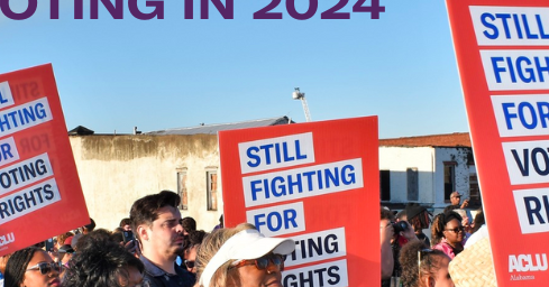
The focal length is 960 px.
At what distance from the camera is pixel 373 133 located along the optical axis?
526 cm

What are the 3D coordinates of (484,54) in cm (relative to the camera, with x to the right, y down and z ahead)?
(88, -37, 416)

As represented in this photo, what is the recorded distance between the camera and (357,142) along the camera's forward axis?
5.23m

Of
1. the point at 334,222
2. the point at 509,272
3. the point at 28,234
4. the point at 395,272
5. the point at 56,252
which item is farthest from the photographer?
the point at 395,272

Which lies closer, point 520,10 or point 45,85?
point 520,10

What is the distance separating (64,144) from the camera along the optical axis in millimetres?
7179

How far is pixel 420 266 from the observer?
515 cm

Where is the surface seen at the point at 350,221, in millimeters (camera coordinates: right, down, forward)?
(394, 407, 5075)

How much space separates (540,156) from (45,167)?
4048 mm

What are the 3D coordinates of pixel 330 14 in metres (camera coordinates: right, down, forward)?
(0.34, -0.79, 5.95)

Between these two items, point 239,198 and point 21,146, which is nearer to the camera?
point 239,198

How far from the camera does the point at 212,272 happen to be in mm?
3645

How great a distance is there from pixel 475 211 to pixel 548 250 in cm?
1567

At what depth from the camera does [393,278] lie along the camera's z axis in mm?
15494

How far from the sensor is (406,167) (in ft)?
133

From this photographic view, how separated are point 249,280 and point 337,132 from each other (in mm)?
1810

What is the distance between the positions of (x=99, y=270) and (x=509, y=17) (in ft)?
6.85

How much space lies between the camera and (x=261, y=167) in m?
5.15

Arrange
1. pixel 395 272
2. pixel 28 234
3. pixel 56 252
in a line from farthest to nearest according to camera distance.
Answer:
pixel 395 272, pixel 56 252, pixel 28 234

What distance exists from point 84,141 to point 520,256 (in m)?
39.3

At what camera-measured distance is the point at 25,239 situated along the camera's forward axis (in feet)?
22.5

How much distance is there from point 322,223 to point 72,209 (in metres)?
2.69

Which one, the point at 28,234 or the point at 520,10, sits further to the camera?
the point at 28,234
